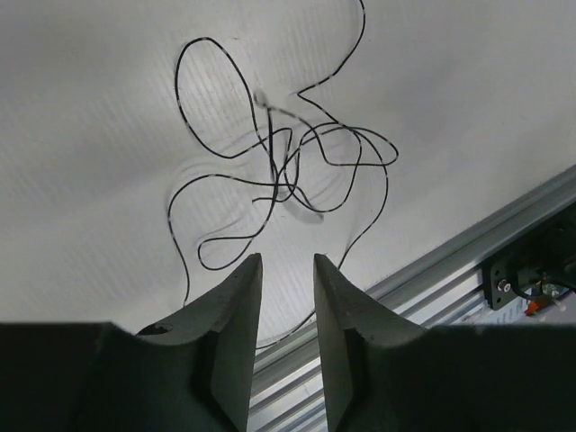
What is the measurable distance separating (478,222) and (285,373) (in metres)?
0.240

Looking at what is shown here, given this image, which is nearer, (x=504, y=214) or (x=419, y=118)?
(x=419, y=118)

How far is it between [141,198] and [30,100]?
0.075 metres

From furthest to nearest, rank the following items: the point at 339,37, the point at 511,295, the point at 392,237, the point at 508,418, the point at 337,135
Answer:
the point at 511,295 > the point at 392,237 > the point at 337,135 > the point at 339,37 > the point at 508,418

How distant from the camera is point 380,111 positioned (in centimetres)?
26.7

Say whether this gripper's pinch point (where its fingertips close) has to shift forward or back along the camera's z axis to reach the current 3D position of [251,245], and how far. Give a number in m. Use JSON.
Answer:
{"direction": "forward", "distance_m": 0.111}

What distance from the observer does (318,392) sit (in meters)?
0.339

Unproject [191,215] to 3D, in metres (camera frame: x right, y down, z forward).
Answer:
(-0.066, -0.004, 0.236)

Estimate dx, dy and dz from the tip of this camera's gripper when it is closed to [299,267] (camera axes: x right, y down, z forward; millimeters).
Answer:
(9, 20, 134)

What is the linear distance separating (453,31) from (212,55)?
0.617 feet

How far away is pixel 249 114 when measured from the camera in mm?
230

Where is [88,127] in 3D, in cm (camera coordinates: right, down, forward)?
(-11.3, -5.3, 19.7)

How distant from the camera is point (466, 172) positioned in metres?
0.323

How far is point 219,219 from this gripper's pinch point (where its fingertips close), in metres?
0.107

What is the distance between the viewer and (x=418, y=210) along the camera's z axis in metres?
0.314

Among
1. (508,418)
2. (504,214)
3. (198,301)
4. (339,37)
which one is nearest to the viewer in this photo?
(508,418)

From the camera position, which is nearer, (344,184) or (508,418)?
(508,418)

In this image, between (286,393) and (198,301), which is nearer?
(198,301)

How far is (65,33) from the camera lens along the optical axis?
0.180 meters

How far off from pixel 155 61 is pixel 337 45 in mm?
118

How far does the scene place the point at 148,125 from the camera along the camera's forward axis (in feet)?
0.684

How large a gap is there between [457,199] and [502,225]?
83mm

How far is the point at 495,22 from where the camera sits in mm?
282

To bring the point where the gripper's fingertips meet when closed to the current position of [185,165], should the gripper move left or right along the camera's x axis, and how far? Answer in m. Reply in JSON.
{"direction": "left", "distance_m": 0.064}

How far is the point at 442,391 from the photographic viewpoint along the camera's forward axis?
1.24 inches

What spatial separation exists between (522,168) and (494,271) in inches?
4.32

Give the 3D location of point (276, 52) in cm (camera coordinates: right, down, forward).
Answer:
(-0.8, -10.8, 22.4)
